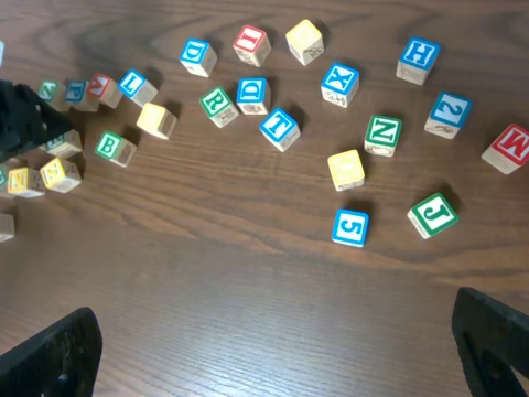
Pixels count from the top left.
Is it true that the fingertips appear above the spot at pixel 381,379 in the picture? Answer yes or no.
Yes
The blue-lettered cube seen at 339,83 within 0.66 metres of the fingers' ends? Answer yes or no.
Yes
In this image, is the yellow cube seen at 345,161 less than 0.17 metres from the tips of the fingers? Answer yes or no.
No
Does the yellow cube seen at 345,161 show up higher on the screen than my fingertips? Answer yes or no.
Yes
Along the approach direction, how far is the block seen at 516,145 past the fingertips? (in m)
0.238 metres
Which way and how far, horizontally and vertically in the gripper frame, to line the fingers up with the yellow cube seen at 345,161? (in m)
Right by 0.078 metres, down by 0.043 metres
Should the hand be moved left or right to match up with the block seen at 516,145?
Right
